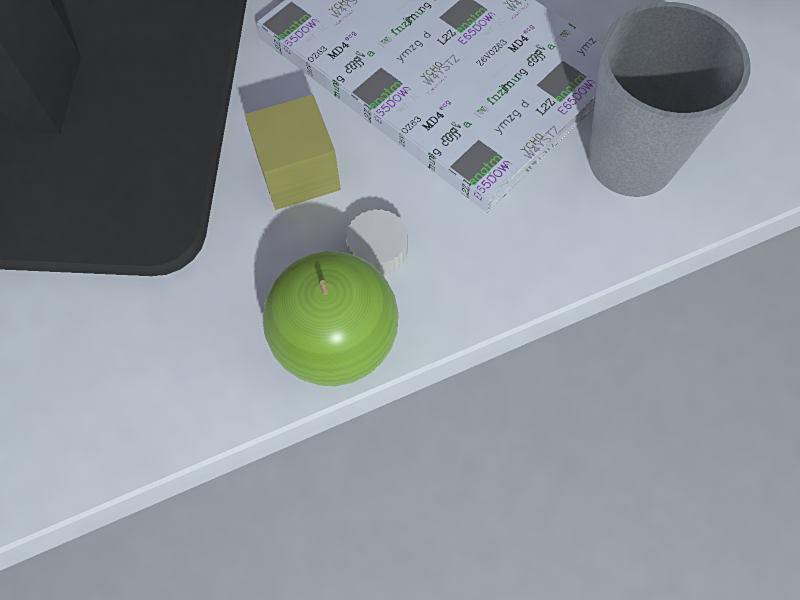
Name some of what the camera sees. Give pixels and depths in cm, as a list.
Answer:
- book [449, 78]: 47.5 cm
- cup [665, 77]: 43.8 cm

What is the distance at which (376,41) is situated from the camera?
487 millimetres

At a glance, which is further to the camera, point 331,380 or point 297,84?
point 297,84

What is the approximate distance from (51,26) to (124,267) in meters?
0.14

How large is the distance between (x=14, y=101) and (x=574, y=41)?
12.42 inches

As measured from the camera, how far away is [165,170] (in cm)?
45.6

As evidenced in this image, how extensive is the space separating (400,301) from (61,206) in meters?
0.19

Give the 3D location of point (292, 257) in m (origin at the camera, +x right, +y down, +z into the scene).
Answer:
(-0.058, -0.023, 0.444)

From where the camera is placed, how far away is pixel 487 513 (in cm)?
103.8

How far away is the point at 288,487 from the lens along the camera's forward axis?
1.05 meters

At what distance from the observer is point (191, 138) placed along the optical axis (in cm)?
46.5

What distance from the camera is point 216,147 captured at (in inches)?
18.24

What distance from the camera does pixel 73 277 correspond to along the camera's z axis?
441 mm

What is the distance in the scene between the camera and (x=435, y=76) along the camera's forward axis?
1.560 ft

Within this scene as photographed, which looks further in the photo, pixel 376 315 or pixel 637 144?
pixel 637 144

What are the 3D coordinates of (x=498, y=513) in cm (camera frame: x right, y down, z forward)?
(12.4, 26.9, 103.8)

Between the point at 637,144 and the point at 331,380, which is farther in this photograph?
the point at 637,144

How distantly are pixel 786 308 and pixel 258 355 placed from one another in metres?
0.95
